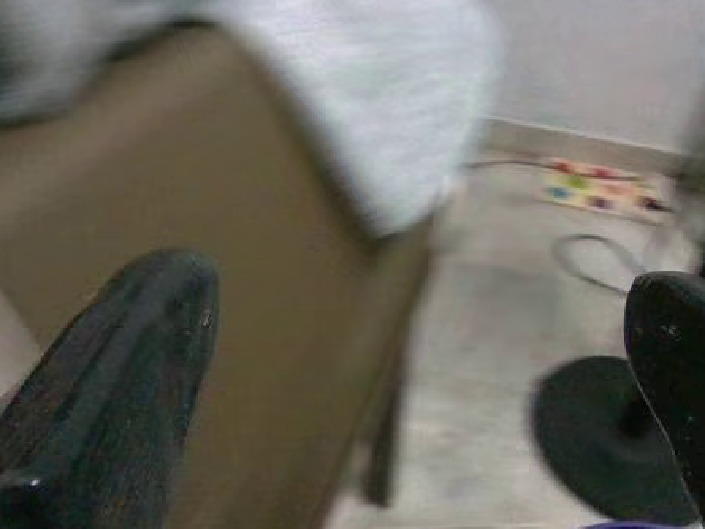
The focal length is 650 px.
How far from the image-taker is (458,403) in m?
0.999

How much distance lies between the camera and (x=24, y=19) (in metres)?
0.142

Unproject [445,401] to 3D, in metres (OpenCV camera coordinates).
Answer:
(0.145, 0.214, 1.001)

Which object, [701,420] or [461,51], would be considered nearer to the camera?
[701,420]

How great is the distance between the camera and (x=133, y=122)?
0.181 metres

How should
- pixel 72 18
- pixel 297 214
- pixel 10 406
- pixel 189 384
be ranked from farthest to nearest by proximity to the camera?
1. pixel 297 214
2. pixel 72 18
3. pixel 189 384
4. pixel 10 406

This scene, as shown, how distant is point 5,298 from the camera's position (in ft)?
0.481

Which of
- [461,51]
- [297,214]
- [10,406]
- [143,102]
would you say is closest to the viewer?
[10,406]

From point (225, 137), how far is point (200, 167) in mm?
17

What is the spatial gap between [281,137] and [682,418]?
187 millimetres

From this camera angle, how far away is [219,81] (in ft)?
0.694

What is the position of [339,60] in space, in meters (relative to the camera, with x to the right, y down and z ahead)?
(-0.005, -0.083, 0.262)

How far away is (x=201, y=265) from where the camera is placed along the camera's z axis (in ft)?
0.317

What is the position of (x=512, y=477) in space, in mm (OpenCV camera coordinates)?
(226, 302, 906)

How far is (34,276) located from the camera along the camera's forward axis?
0.500 feet

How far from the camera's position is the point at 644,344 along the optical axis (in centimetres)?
9.6

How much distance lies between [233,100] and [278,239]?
0.055 m

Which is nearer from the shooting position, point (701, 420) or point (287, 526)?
point (701, 420)

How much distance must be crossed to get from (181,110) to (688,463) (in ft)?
0.541

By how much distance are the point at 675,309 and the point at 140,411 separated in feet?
0.232

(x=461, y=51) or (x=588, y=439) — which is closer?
(x=461, y=51)

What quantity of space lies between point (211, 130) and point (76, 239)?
6.2 centimetres

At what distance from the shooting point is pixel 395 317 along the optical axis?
0.365m
